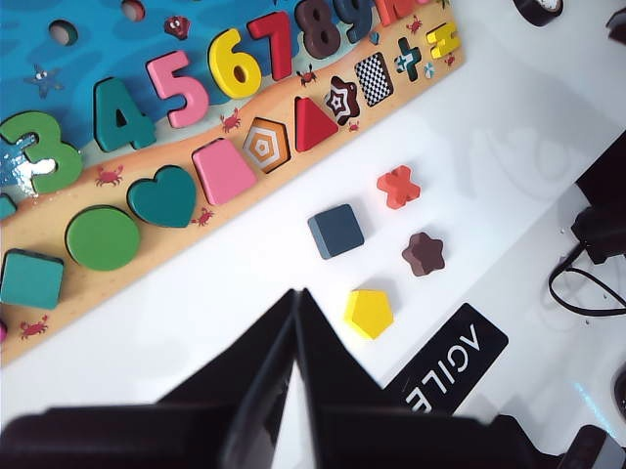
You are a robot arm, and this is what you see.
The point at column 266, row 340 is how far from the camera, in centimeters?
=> Around 8.9 cm
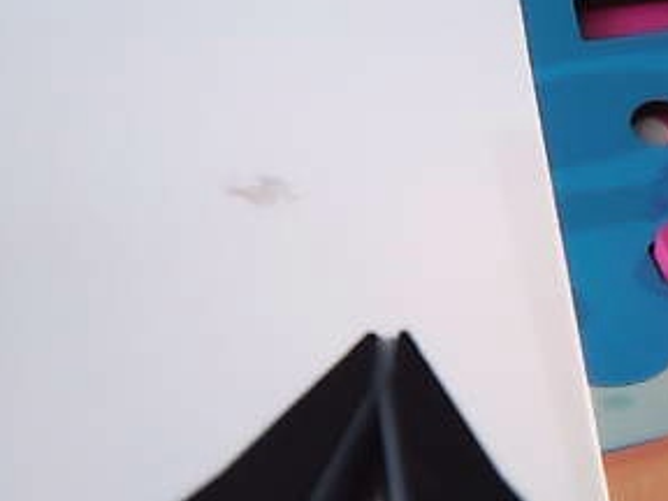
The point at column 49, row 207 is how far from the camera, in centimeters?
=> Around 29.5 cm
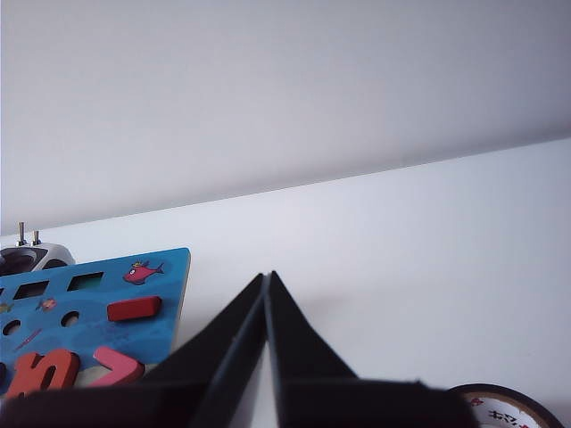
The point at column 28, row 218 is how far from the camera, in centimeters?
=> Around 67.1 cm
